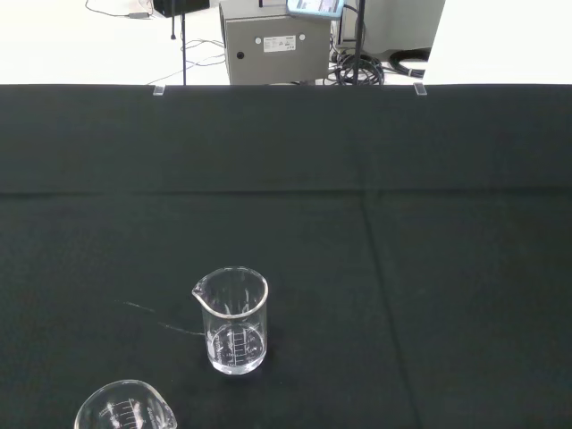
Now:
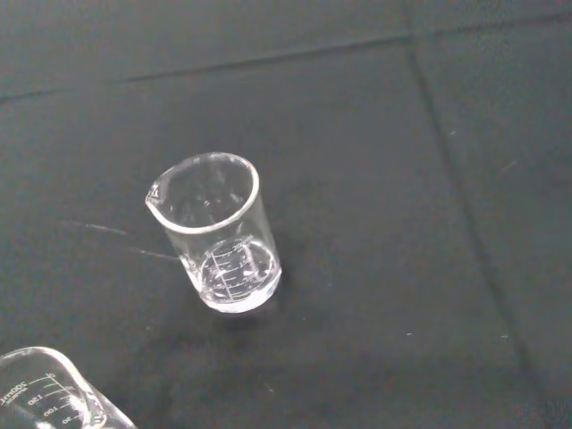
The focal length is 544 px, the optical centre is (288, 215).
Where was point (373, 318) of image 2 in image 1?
[326, 386]
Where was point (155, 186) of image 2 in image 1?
[198, 283]
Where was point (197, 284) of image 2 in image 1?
[213, 352]
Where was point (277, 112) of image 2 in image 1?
[266, 232]
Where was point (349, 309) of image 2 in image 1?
[311, 378]
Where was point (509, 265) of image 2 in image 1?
[414, 359]
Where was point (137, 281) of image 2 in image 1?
[163, 346]
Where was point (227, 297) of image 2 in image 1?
[233, 362]
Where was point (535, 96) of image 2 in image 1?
[440, 247]
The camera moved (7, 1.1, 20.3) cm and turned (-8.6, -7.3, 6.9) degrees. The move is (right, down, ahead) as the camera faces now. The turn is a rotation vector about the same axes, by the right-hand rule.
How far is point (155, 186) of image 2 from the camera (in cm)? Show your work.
In image 1: (198, 283)
Lens distortion: small
With the camera's turn undone = (198, 283) rotated by (8.6, 7.3, -6.9) degrees = (272, 207)
Parallax in x = 272 - 155 = 117 px
Pixels from centre = 272 - 288 = -16 px
Depth = (focal length * move right - pixels from centre * move ahead) / parallax = (544 * 7 - (-16) * 20.3) / 117 = (3808 - (-324.8)) / 117 = 4132.8 / 117 = 35.3 cm
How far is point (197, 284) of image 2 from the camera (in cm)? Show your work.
In image 1: (213, 352)
Lens distortion: small
With the camera's turn undone = (213, 352) rotated by (8.6, 7.3, -6.9) degrees = (295, 271)
Parallax in x = 295 - 197 = 98 px
Pixels from centre = 295 - 288 = 7 px
Depth = (focal length * move right - pixels from centre * move ahead) / parallax = (544 * 7 - 7 * 20.3) / 98 = (3808 - 142.1) / 98 = 3665.9 / 98 = 37.4 cm
